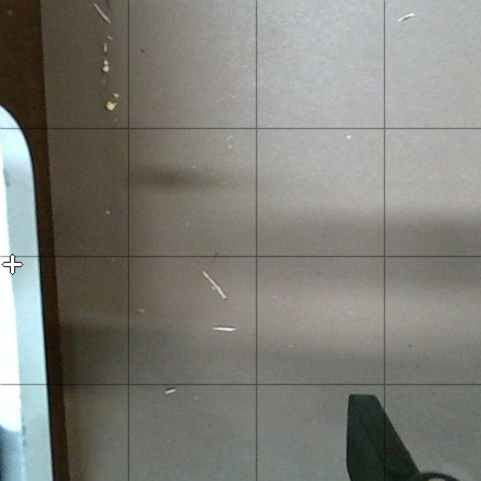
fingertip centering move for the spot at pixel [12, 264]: left: 36 millimeters, up: 51 millimeters
